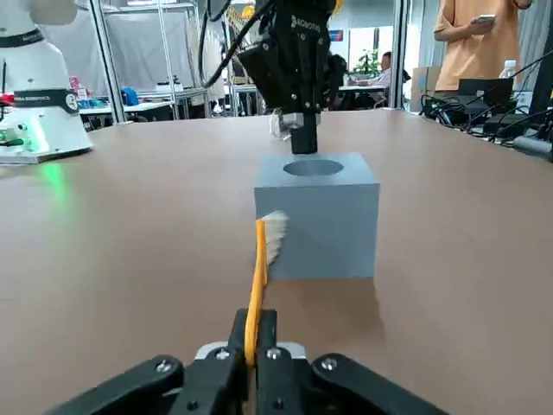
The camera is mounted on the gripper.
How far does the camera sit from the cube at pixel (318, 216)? Maybe 24.4 cm.
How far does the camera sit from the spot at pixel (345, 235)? Maybe 25.0 cm.
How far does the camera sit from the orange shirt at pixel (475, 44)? Maybe 158.7 cm.
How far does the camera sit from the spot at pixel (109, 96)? Maybe 140.7 cm.
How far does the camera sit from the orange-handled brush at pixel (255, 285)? Maybe 15.8 cm.
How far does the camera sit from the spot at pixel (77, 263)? Maybe 31.8 cm.
